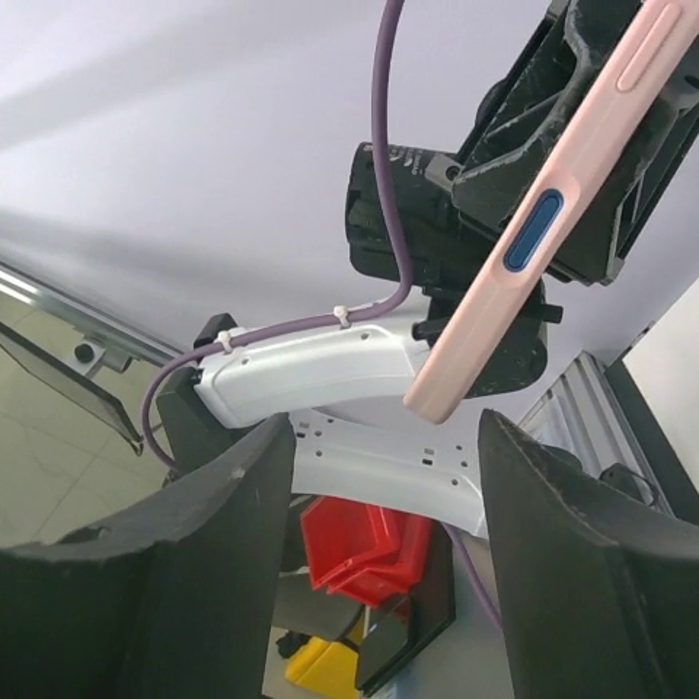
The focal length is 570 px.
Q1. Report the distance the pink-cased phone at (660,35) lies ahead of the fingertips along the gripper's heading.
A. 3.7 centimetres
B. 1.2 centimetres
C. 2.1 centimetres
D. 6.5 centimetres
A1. A. 3.7 centimetres

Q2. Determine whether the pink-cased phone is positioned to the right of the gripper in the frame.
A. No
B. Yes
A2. B. Yes

